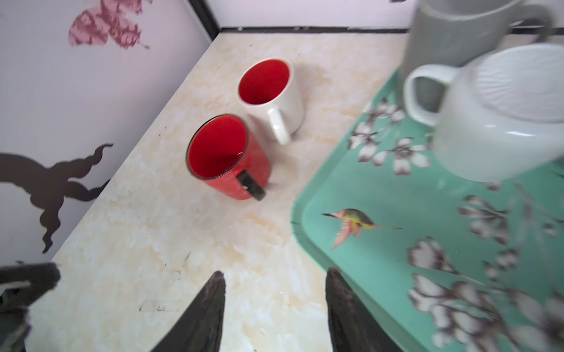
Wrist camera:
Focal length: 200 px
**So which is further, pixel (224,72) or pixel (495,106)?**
pixel (224,72)

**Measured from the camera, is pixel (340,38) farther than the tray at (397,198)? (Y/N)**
Y

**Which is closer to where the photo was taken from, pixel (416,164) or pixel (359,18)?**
pixel (416,164)

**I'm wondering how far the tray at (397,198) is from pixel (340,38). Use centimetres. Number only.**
30.2

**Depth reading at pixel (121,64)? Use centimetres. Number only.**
43.8

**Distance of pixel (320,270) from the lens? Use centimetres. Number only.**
22.4

